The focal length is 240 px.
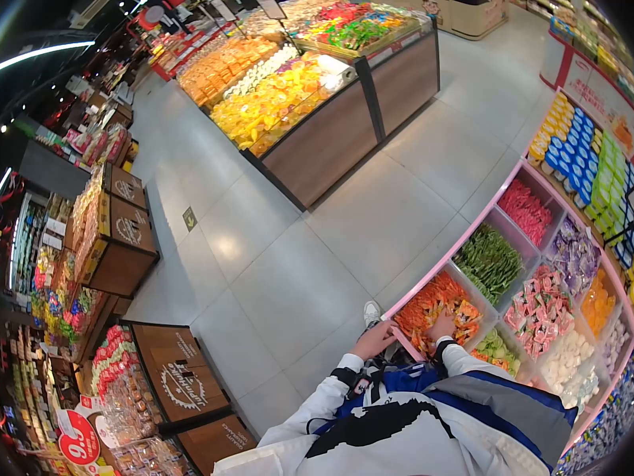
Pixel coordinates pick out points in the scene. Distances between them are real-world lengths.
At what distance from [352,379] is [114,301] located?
9.763ft

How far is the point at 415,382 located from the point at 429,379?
3.1 cm

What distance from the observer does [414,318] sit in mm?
704

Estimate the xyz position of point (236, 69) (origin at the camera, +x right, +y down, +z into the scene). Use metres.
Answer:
(-0.569, -1.214, 1.371)

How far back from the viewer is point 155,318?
6.623 ft

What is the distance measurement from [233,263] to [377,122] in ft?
5.067

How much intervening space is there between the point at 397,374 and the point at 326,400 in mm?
159

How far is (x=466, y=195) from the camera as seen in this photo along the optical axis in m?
1.405

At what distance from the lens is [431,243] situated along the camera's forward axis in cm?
143.1

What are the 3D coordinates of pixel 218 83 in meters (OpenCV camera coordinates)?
(-0.690, -1.097, 1.368)

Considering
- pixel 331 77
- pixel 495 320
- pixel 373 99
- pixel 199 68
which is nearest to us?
pixel 495 320

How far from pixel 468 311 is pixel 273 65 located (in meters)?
1.745

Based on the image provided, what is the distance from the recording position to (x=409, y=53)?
3.722ft

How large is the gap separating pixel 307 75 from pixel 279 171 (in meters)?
0.614

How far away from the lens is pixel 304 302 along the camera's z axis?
1.574m

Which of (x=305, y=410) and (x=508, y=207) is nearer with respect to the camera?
(x=305, y=410)

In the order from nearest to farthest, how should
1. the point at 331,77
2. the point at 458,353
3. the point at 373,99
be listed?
the point at 458,353, the point at 331,77, the point at 373,99

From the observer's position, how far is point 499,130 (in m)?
1.377

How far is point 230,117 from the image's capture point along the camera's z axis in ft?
4.319

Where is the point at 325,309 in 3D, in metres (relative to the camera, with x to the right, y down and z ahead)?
(0.053, 0.453, 1.498)

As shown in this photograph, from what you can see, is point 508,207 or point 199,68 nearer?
point 508,207

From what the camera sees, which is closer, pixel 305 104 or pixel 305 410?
pixel 305 410

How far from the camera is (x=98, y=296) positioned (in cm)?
184.3
